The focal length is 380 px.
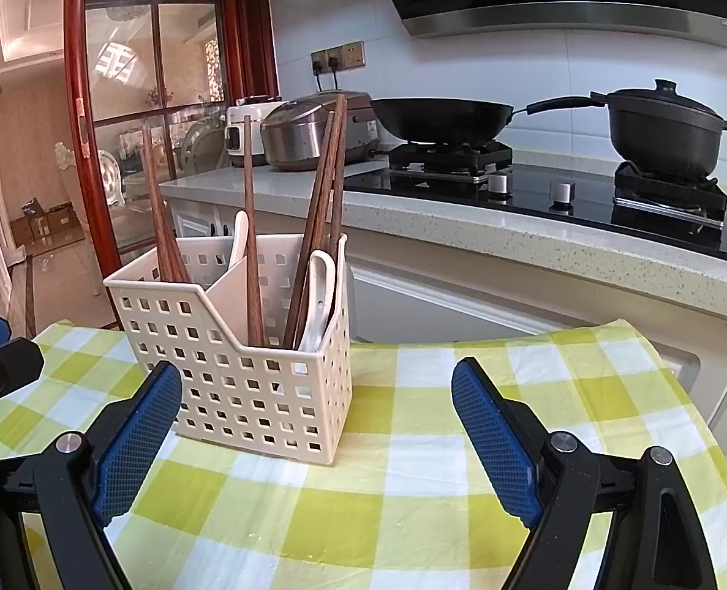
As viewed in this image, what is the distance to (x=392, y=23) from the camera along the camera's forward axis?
96.5 centimetres

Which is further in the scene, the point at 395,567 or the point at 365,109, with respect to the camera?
the point at 365,109

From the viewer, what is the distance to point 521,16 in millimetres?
654

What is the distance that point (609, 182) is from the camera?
25.16 inches

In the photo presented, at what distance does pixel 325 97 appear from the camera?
91.8 centimetres

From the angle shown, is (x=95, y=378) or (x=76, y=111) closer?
(x=95, y=378)

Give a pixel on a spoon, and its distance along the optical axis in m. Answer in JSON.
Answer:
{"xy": [318, 290], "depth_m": 0.243}

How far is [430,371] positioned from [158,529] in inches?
10.48

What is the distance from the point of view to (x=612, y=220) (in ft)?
1.374

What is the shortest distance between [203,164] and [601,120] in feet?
4.749

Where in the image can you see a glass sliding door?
(119, 106)

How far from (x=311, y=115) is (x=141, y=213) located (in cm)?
82.7

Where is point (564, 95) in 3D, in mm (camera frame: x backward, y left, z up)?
(-758, -525, 481)

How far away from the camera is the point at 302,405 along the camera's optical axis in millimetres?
224

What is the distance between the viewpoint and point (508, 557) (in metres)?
0.175

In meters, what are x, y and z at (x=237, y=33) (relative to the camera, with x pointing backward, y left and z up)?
(-1.249, 0.502, 1.104)

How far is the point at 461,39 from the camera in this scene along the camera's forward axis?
0.861 m

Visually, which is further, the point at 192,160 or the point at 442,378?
the point at 192,160

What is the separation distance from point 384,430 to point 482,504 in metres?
0.101
